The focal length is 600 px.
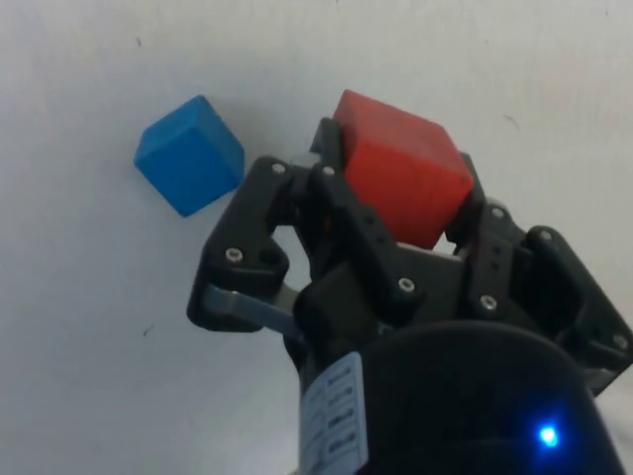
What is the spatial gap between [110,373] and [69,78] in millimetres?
270

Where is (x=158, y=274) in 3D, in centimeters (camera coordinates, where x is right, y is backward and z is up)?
(-12.8, -48.4, -2.1)

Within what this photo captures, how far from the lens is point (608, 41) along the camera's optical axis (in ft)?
1.334

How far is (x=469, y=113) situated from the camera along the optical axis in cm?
42.7

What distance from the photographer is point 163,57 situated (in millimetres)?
387

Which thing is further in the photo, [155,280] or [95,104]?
[155,280]

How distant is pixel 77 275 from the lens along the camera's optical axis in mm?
478

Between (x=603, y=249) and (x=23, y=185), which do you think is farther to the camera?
(x=603, y=249)

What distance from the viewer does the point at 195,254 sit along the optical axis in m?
0.476

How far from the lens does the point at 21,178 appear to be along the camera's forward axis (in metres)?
0.427

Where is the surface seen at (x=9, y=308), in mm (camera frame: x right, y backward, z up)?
(-250, -490, -49)

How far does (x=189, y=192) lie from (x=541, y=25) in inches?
9.99

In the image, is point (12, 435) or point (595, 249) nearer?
point (595, 249)

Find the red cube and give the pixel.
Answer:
(404, 179)

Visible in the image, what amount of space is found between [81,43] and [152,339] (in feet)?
0.832

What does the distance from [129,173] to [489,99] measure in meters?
0.260

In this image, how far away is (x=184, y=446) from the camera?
60.9 centimetres

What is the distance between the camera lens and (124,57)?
0.385 meters

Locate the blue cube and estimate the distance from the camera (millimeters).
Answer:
(191,155), 373 millimeters
